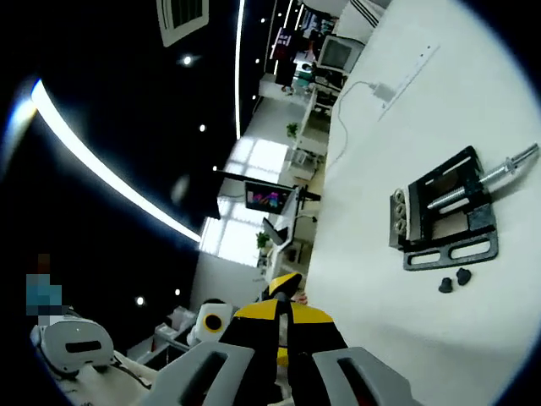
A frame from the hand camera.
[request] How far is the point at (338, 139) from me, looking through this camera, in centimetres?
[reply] Around 72.4 centimetres
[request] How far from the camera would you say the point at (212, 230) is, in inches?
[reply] Around 166.3 inches
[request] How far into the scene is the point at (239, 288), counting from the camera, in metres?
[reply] Around 4.056 metres
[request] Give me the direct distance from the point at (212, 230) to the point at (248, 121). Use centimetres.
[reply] Around 320.5 centimetres
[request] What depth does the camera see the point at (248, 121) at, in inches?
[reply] Around 182.5 inches
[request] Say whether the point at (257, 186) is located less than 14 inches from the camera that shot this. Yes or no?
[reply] No
